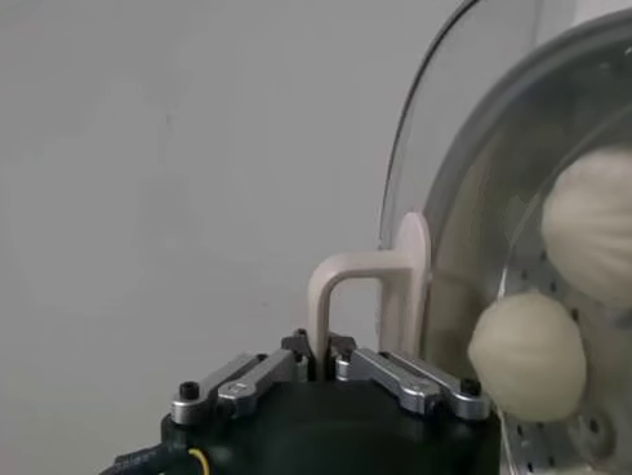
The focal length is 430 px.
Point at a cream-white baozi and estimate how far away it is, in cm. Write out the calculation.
Position in the image: (526, 355)
Opposite edges: (513, 295), (541, 421)
Size in pixels = √((541 − 513)² + (421 − 295)²) = 129 px
Physical size ≈ 7.3 cm
Depth = focal length × physical size / size in pixels = 430 × 7.3 / 129 = 24.3 cm
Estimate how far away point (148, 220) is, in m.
0.535
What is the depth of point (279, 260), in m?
0.557
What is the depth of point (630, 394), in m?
0.208
